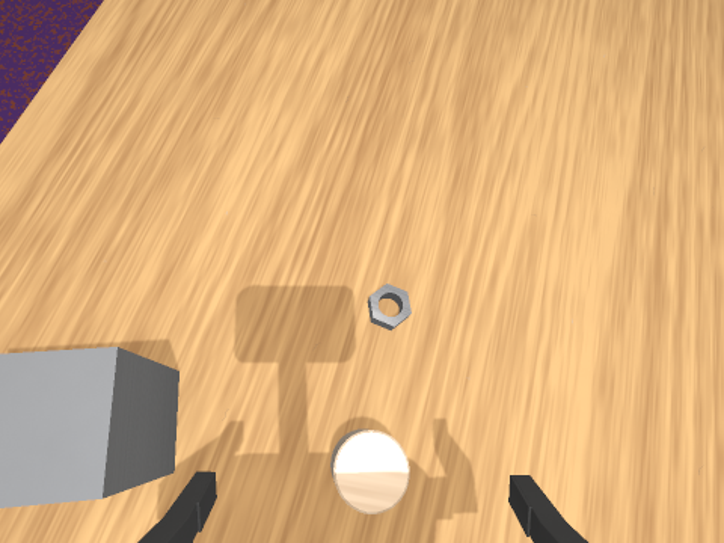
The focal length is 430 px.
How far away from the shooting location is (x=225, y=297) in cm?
28.4

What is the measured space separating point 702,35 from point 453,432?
44.5cm

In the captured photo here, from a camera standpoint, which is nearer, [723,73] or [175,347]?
[175,347]

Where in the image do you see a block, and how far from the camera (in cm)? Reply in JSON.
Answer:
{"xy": [17, 430], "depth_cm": 16.4}

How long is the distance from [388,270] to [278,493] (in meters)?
0.158

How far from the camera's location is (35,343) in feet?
0.854

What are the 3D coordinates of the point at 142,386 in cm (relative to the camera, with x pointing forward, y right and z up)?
(20.4, -10.8, -5.7)

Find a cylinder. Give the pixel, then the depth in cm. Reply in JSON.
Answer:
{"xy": [370, 471], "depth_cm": 22.1}

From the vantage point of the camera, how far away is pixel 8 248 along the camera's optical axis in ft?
0.913

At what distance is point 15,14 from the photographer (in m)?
1.222

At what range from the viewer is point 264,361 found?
10.73 inches

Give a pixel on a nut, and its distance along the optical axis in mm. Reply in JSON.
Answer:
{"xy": [389, 294], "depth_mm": 288}

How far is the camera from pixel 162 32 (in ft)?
1.159

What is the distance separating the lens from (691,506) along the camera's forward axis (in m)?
0.273

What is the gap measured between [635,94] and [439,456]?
1.155 feet

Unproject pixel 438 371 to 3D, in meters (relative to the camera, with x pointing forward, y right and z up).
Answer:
(0.283, 0.050, -0.066)

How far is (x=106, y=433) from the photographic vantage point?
16.8 centimetres

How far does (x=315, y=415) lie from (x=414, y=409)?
6.2 centimetres
